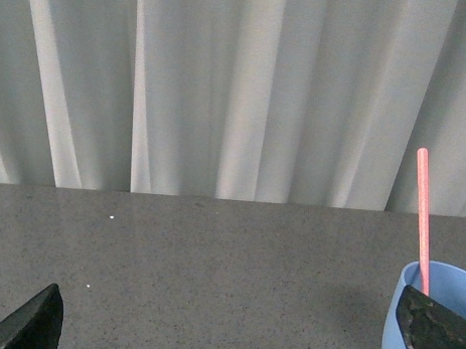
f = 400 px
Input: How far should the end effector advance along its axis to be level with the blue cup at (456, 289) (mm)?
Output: 208
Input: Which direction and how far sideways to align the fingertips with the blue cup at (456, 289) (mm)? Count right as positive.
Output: +240
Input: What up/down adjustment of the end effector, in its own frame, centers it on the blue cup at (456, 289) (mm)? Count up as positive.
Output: -175
